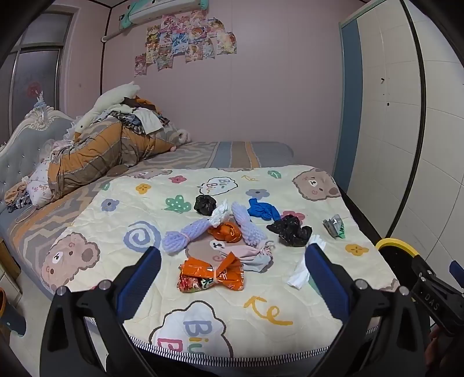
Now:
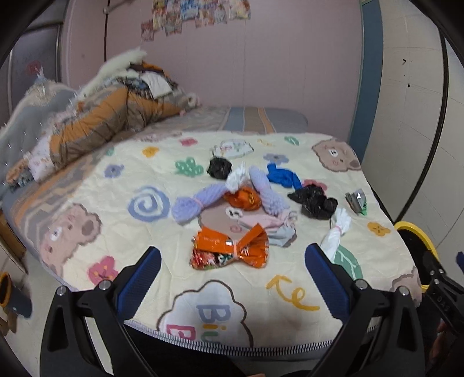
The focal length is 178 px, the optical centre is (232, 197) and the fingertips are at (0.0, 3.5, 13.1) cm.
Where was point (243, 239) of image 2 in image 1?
[221, 265]
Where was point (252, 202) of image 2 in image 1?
[233, 234]
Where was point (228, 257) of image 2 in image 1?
[209, 281]
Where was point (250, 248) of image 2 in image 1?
[227, 273]
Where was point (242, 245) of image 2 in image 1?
[220, 271]
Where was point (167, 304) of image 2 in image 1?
[158, 321]
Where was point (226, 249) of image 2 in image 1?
[207, 274]
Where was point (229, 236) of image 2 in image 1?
[210, 264]
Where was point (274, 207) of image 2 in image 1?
[252, 238]
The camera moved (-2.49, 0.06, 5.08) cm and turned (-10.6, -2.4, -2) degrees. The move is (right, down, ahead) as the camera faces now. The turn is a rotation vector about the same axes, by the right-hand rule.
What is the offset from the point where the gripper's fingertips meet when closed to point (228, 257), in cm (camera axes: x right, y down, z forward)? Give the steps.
Match in image 1: (209, 281)
Lens distortion: too large to triangulate
Depth by eye ≈ 24.5 cm
Right of the camera ≈ -0.6 cm
Down from the camera ≈ 8.6 cm
Offset = (right, down, depth) − fingertips = (-0.6, 8.6, 24.5) − (0.0, 3.5, 13.1) = (-0.6, 5.1, 11.4) cm
Between the fingers? no
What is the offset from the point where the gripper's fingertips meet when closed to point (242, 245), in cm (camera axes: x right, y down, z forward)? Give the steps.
Match in image 1: (220, 271)
Lens distortion: too large to triangulate
Depth by eye ≈ 23.7 cm
Right of the camera ≈ 1.3 cm
Down from the camera ≈ 6.6 cm
Offset = (right, down, depth) − fingertips = (1.3, 6.6, 23.7) − (0.0, 3.5, 13.1) = (1.3, 3.1, 10.6) cm
Between the fingers? no
